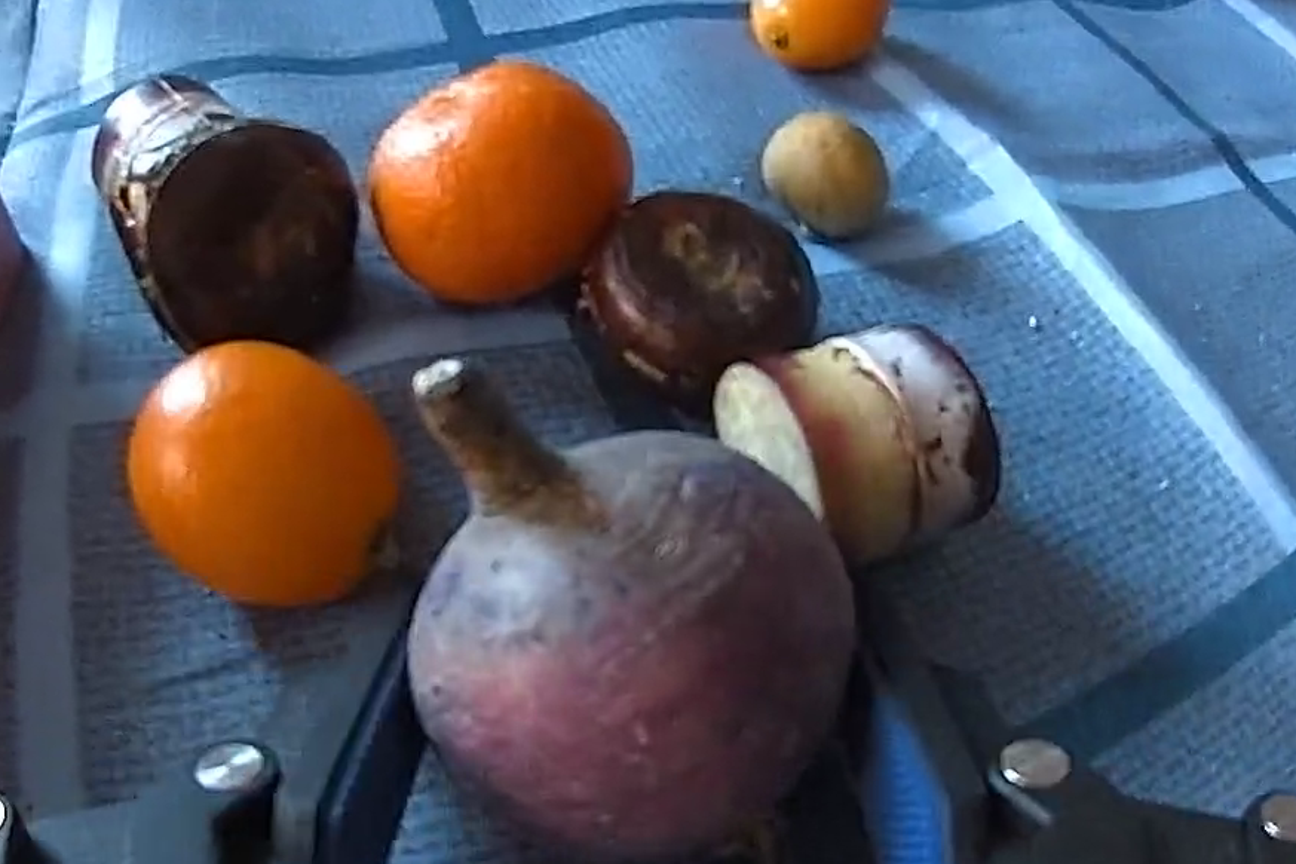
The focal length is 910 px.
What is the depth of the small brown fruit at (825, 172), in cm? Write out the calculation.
True size ≈ 2.9 cm
Edge pixels: (779, 126), (877, 225)
Apparent size = √((877 − 779)² + (225 − 126)²) = 139 px
Distance from the camera = focal length × true size / apparent size = 910 × 2.9 / 139 = 19.0 cm
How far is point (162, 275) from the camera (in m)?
0.134
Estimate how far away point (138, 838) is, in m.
0.060
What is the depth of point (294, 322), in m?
0.150
